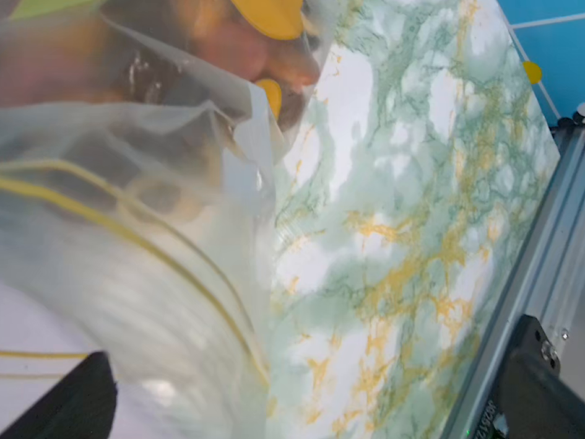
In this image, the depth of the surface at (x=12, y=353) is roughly 0.157 m.
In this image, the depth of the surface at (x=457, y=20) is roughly 0.302 m.
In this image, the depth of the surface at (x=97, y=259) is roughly 0.171 m.
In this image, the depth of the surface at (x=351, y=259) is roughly 0.253 m.
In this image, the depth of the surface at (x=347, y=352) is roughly 0.255 m.
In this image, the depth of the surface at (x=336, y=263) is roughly 0.246 m.
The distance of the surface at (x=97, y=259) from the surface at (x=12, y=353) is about 0.038 m.
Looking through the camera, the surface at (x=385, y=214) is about 0.267 m away.
